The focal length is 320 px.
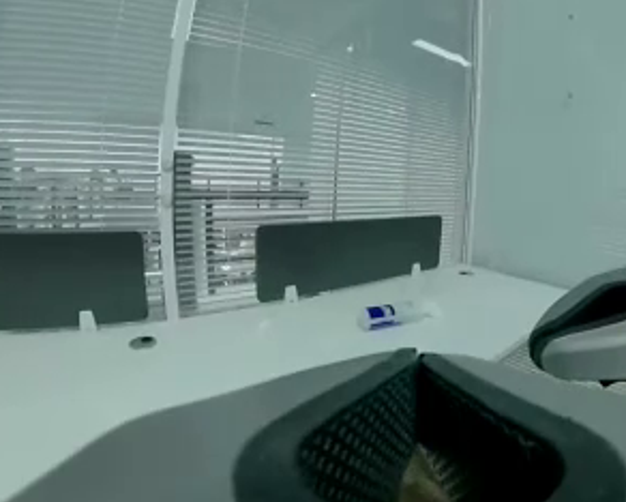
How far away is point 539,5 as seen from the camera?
2.956 ft

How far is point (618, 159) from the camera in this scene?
773 millimetres

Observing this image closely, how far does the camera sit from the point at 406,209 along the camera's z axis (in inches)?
49.98

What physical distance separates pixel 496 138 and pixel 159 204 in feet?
4.366

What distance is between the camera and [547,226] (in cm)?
107.4

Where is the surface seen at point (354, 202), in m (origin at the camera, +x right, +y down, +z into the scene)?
(0.146, -0.172, 1.157)

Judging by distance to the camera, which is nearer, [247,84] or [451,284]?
[247,84]

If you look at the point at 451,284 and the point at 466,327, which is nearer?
the point at 466,327

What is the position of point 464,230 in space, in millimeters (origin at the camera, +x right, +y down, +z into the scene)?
(722, -86, 1447)

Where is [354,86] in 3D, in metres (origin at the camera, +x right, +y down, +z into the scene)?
(0.125, -0.577, 1.051)

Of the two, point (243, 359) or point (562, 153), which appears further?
point (562, 153)

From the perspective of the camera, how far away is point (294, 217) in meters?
1.070

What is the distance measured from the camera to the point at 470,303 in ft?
3.278

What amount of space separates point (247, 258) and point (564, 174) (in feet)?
3.934

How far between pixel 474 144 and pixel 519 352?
102.1cm

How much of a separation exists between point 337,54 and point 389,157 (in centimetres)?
42.8

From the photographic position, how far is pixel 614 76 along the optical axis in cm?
71.5

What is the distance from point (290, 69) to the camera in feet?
3.106

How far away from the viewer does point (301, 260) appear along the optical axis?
1059 mm

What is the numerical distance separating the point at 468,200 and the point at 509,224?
9.62 inches

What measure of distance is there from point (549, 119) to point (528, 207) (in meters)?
0.389
